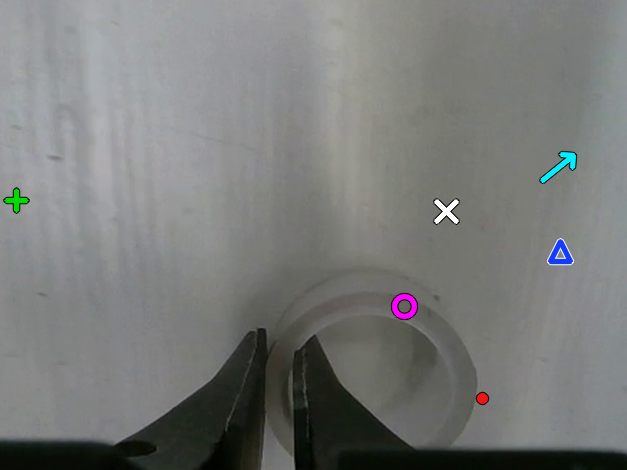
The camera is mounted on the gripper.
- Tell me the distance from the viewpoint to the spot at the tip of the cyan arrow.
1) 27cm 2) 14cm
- 2
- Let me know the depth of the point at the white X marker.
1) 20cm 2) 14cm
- 2
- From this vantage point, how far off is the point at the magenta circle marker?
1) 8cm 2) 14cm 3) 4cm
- 2
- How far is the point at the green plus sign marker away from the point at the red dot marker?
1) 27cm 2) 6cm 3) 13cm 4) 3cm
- 3
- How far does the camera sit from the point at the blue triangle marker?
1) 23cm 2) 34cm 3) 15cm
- 3
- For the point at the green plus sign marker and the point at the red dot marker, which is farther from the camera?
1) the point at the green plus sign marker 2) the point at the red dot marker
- 2
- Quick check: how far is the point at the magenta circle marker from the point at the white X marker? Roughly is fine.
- 3cm
